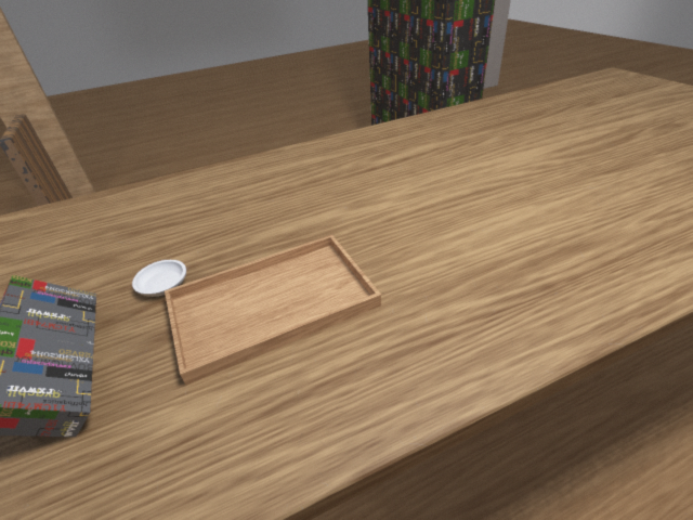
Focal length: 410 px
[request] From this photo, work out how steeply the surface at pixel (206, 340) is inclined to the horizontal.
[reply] 0 degrees
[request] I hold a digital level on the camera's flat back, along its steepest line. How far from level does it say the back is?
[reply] 51 degrees
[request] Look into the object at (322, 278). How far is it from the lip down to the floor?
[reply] 0.6 inches
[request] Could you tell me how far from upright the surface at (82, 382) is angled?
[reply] 47 degrees
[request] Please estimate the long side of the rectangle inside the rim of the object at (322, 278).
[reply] 8.6 inches
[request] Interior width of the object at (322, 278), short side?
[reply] 5.1 inches
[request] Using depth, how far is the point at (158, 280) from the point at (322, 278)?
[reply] 8.7 inches
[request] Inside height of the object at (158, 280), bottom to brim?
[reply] 0.4 inches
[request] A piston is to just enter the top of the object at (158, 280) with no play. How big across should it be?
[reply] 2.3 inches
